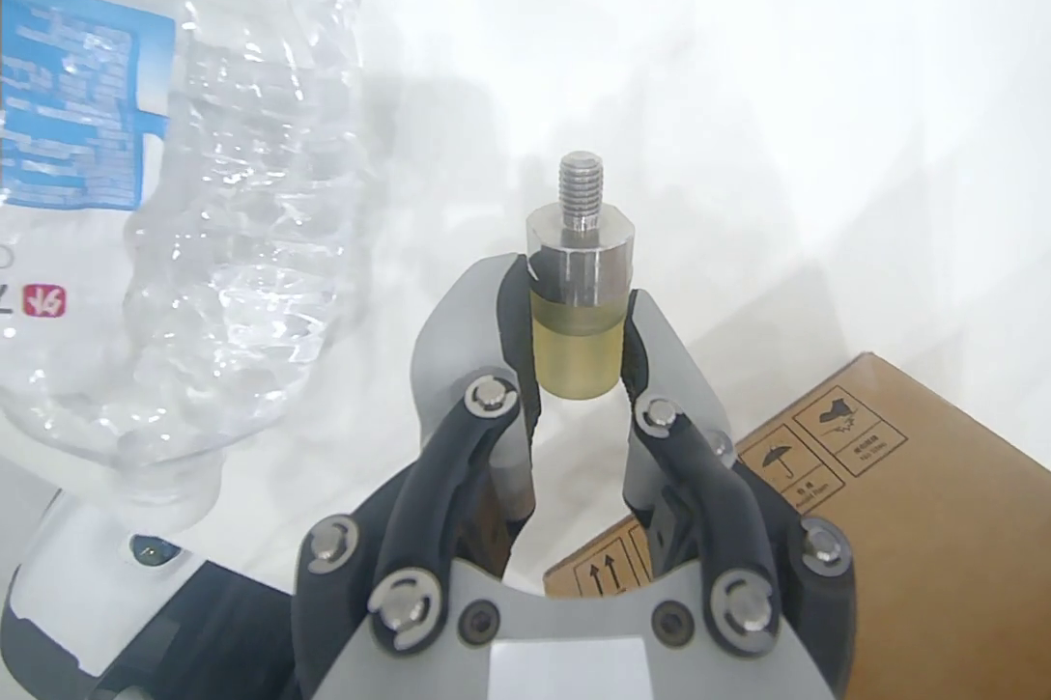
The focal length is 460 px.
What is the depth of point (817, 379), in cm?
26.8
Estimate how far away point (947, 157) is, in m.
0.224
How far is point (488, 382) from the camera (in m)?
0.084
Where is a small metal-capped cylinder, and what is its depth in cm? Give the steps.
Position in the image: (582, 242)
Endpoints: (530, 275), (631, 275)
Size in the image = 631 − 530 = 101 px
Actual size ≈ 2.4 cm
Distance from the camera = focal length × actual size ÷ size in the image = 460 × 2.4 ÷ 101 = 10.9 cm
